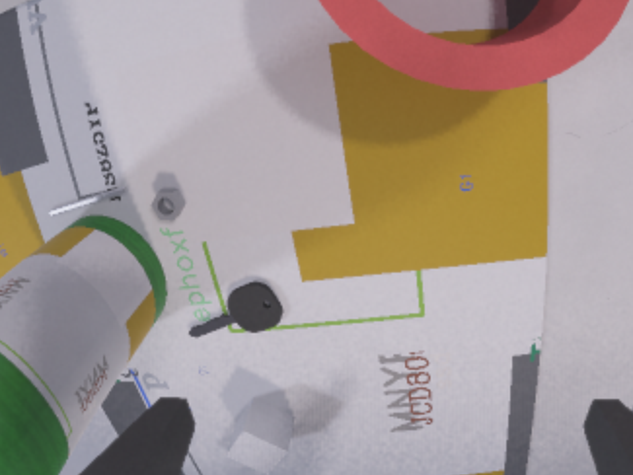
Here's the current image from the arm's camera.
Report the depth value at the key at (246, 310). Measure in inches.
8.7 inches
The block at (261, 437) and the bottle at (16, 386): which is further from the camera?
The block
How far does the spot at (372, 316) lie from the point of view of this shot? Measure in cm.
21.8 centimetres
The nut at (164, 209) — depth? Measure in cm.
20.7 centimetres
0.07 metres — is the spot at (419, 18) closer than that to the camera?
No
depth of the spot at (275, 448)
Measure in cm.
22.8 centimetres
